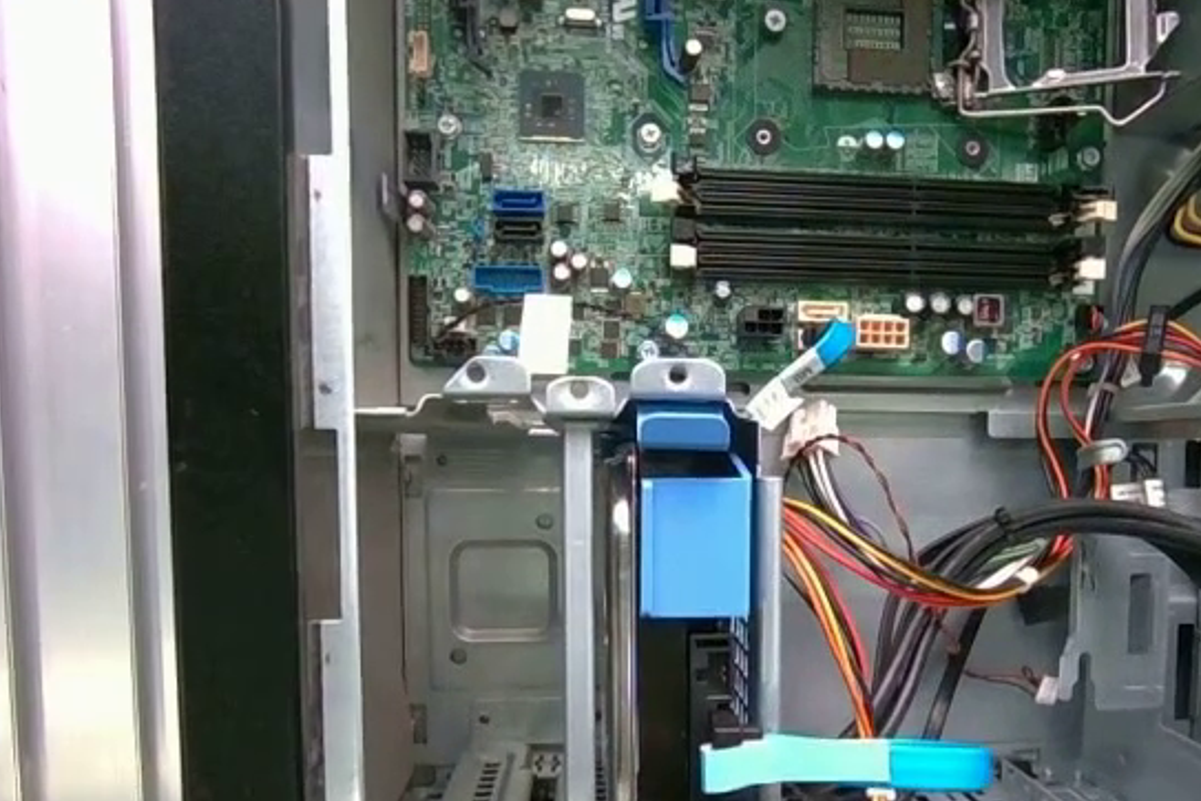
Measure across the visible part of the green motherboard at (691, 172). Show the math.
Physical size ~ 24.4 cm
Opposite edges: (401, 169), (1097, 178)
Apparent size = sqrt((1097 - 401)**2 + (178 - 169)**2) = 696 px
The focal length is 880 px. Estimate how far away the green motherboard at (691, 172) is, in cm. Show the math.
Depth = focal length * physical size / apparent size = 880 * 24.4 / 696 = 30.9 cm
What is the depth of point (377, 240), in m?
0.27
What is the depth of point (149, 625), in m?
0.30
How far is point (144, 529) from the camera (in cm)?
30.2
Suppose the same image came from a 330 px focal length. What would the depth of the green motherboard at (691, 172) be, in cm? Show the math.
Depth = focal length * physical size / apparent size = 330 * 24.4 / 696 = 11.6 cm
